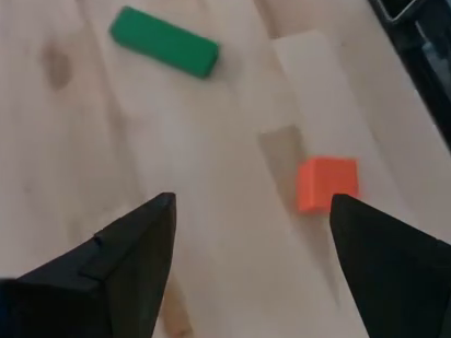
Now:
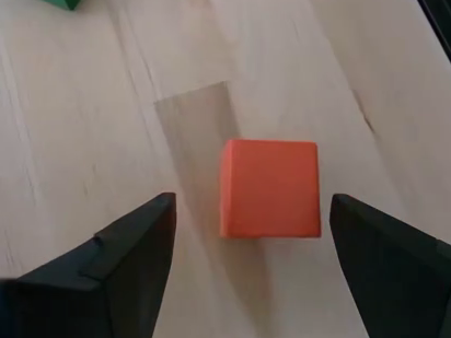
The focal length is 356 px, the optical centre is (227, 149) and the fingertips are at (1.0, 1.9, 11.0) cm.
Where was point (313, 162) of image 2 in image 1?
[354, 170]
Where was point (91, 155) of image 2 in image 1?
[221, 164]
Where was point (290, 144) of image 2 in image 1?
[344, 158]
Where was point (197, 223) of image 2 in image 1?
[285, 204]
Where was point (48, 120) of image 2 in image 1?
[195, 144]
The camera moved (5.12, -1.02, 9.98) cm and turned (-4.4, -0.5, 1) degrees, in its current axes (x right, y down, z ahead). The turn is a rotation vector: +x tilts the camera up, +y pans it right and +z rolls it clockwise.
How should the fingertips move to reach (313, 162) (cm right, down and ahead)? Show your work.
Match in image 1: (354, 170)
Lens distortion: small
Without the rotation = (354, 170) rotated by (4.4, 0.5, -1) degrees = (357, 140)
Parallax in x = 357 − 313 = 44 px
Pixels from centre = 357 − 227 = 130 px
Depth = (focal length × move right − pixels from centre × move ahead) / parallax = (356 × 5.12 − 130 × 9.98) / 44 = (1822.72 − 1297.4) / 44 = 525.32 / 44 = 11.9 cm
Right of the camera = (x − centre x) × depth / focal length = (313 − 227) × 11.9 / 356 = 2.9 cm
Down from the camera = (y − centre y) × depth / focal length = (162 − 149) × 11.9 / 356 = 0.4 cm
From the fingertips = (right, down, depth) − fingertips = (2.9, 0.4, 11.9) − (1.0, 1.9, 11.0) = (1.9, -1.5, 0.9) cm
Between the fingers? maybe
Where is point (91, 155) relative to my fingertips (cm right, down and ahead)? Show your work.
Match in image 1: (221, 164)
Lens distortion: small
Without the rotation = (221, 164) rotated by (4.4, 0.5, -1) degrees = (224, 137)
Parallax in x = 224 − 91 = 133 px
Pixels from centre = 224 − 227 = -3 px
Depth = (focal length × move right − pixels from centre × move ahead) / parallax = (356 × 5.12 − (-3) × 9.98) / 133 = (1822.72 − (-29.94)) / 133 = 1852.66 / 133 = 13.9 cm
Right of the camera = (x − centre x) × depth / focal length = (91 − 227) × 13.9 / 356 = -5.3 cm
Down from the camera = (y − centre y) × depth / focal length = (155 − 149) × 13.9 / 356 = 0.2 cm
From the fingertips = (right, down, depth) − fingertips = (-5.3, 0.2, 13.9) − (1.0, 1.9, 11.0) = (-6.3, -1.7, 2.9) cm
Between the fingers? no
